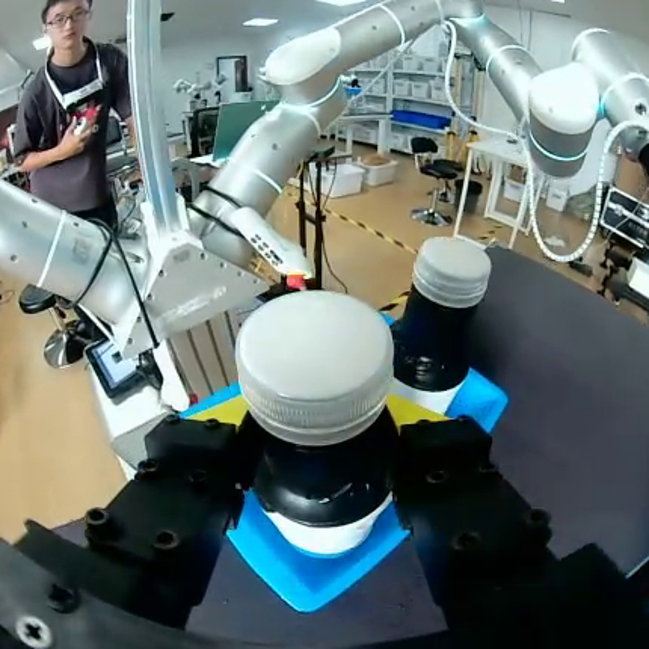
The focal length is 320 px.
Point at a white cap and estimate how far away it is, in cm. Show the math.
Location: (314, 350)
Edge pixels: (237, 368), (391, 368)
Span in pixels = 391 - 237 = 154 px
True span ≈ 3.8 cm
Distance from the camera = focal length · true span / span in pixels = 320 · 3.8 / 154 = 7.9 cm
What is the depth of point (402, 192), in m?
2.93
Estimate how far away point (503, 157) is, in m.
1.71
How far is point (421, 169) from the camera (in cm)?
236.4
